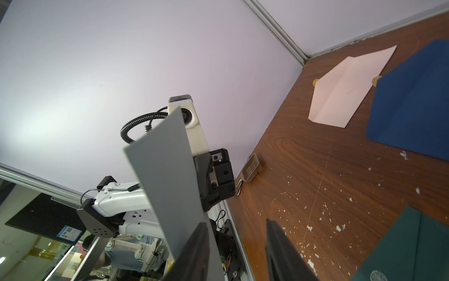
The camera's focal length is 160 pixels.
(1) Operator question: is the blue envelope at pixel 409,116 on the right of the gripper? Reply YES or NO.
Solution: YES
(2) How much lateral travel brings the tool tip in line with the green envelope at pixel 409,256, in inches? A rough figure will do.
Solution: Right 10 in
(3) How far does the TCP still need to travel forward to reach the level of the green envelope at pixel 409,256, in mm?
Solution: 72 mm
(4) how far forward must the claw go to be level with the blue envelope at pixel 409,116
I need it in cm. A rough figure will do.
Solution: 23 cm
